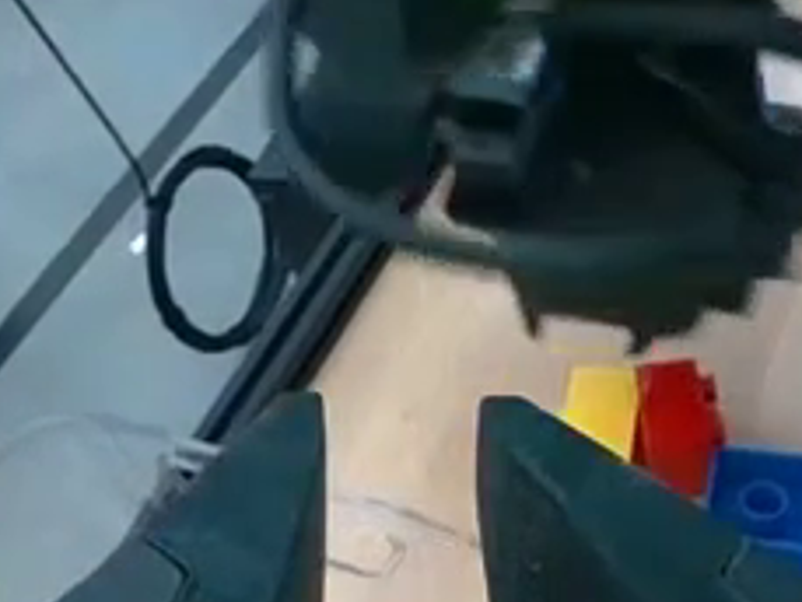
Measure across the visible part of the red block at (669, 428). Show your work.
True size ≈ 2.5 cm
Opposite edges: (639, 427), (723, 431)
Size in pixels = √((723 - 639)² + (431 - 427)²) = 84 px
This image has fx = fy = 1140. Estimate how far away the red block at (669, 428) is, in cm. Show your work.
Distance = focal length · true size / size in pixels = 1140 · 2.5 / 84 = 33.9 cm
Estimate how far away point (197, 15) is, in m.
2.359
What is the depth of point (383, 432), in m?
0.419
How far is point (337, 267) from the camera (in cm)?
46.2
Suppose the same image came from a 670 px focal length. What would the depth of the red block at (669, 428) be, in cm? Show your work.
Distance = focal length · true size / size in pixels = 670 · 2.5 / 84 = 19.9 cm
